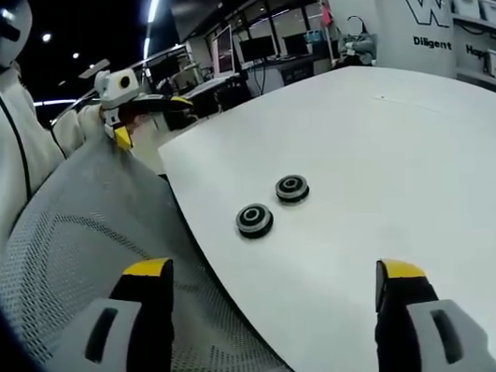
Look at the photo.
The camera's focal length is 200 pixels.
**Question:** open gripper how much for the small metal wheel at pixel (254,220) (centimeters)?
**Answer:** 4.3 centimeters

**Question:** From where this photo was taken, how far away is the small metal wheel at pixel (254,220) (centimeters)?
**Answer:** 21.9 centimeters

